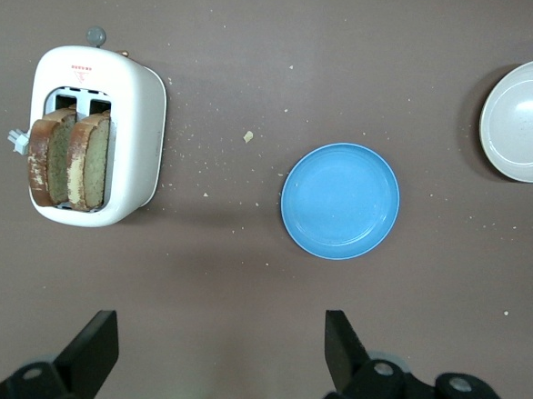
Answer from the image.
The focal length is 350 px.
(1) To move the toaster at column 99, row 80 farther from the middle of the picture, which way would it have to go, left or right?
Solution: Left
(2) Would nudging the toaster at column 99, row 80 a little to the right in the camera's view make the gap between the toaster at column 99, row 80 and the gripper smaller or larger?
Solution: Smaller
(3) In the picture, is moving to the slice at column 89, row 137 from the centre a move towards or away from the right edge?
Solution: Away from
